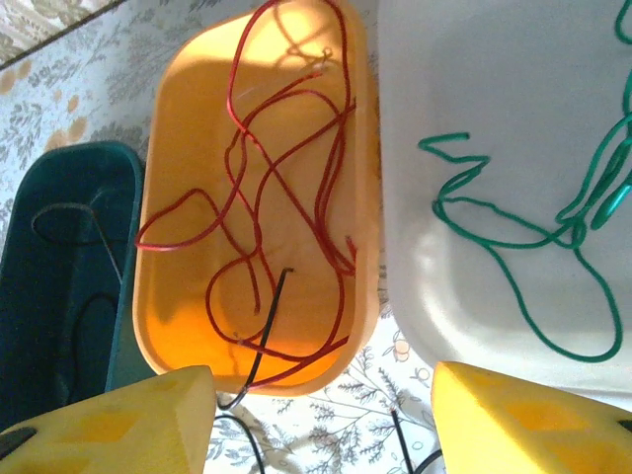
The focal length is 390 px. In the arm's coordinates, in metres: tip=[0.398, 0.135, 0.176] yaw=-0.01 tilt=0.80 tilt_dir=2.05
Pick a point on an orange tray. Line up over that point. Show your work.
Orange tray: pixel (366, 198)
Spot straight below the gripper: (411, 359)
Gap right in the image ≈ -0.017 m
Gap up in the image ≈ 0.079 m
Image right, in the arm's axes = (cos(yaw), sin(yaw)) = (cos(-0.01), sin(-0.01)) = (1.000, -0.010)
Image up, in the arm's axes = (-sin(yaw), cos(yaw)) = (0.010, 1.000)
Move = gap right * image right + gap up * image up = -0.017 * (1.000, -0.010) + 0.079 * (0.010, 1.000) = (-0.016, 0.079) m
New position = tip + move = (0.398, 0.135) + (-0.016, 0.079) = (0.382, 0.214) m
Distance to move = sqrt((-0.016)^2 + 0.079^2) = 0.081 m
Lined up to begin with (within 0.02 m)? 0.081 >= 0.02, so no
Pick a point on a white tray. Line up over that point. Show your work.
White tray: pixel (464, 99)
Spot straight below the gripper: (411, 359)
Gap right in the image ≈ 0.034 m
Gap up in the image ≈ 0.157 m
Image right, in the arm's axes = (cos(yaw), sin(yaw)) = (cos(-0.01), sin(-0.01)) = (1.000, -0.010)
Image up, in the arm's axes = (-sin(yaw), cos(yaw)) = (0.010, 1.000)
Move = gap right * image right + gap up * image up = 0.034 * (1.000, -0.010) + 0.157 * (0.010, 1.000) = (0.036, 0.157) m
New position = tip + move = (0.398, 0.135) + (0.036, 0.157) = (0.434, 0.292) m
Distance to move = sqrt(0.036^2 + 0.157^2) = 0.161 m
Lined up to begin with (within 0.02 m)? 0.161 >= 0.02, so no
